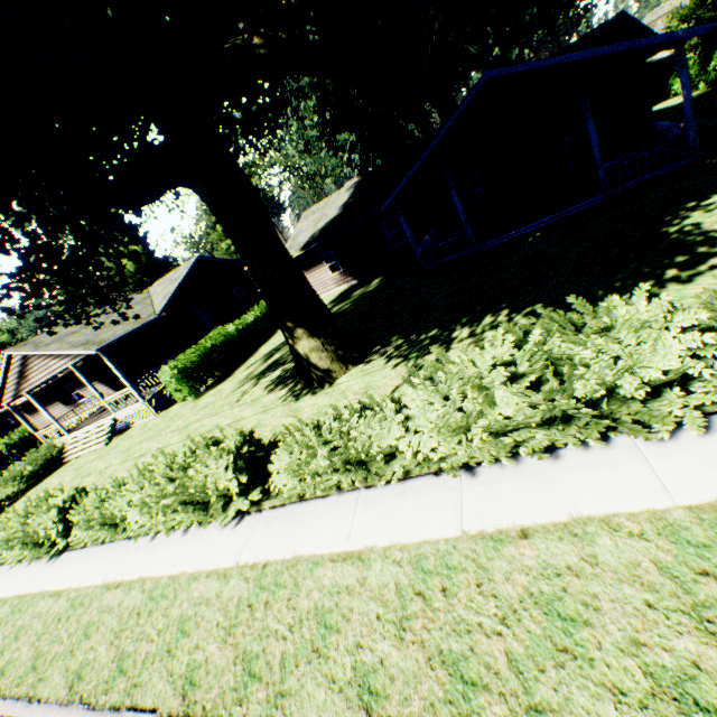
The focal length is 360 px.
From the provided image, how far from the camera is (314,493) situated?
6.75 metres

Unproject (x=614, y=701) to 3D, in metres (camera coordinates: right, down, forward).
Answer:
(1.95, 2.61, 2.73)

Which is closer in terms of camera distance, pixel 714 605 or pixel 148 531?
pixel 714 605

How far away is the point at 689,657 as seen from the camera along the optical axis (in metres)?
2.73

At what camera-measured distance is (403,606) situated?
412cm

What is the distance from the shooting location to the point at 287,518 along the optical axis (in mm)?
6539

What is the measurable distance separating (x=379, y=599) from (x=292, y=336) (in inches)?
310

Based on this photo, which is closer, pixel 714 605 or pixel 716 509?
pixel 714 605

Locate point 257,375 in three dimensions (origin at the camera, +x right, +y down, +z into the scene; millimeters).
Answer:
(-4689, 803, 16578)

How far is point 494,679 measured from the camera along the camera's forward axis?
10.5 feet

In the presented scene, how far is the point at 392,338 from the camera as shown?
11984mm

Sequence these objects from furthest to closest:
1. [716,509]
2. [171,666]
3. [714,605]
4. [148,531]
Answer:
[148,531] → [171,666] → [716,509] → [714,605]

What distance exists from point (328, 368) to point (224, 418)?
17.0 ft

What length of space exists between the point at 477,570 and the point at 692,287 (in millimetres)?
6585

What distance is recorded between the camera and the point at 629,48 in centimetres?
1084

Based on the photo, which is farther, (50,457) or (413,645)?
(50,457)

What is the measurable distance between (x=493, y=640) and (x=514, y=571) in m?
0.70

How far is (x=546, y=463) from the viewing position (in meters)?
4.83

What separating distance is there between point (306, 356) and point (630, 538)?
8.92 metres

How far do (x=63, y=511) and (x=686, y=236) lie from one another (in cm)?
1769

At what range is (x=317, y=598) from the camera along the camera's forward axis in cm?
478

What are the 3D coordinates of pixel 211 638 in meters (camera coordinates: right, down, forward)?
(-2.09, 3.97, 5.09)

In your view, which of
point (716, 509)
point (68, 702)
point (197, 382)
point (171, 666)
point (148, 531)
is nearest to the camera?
point (716, 509)
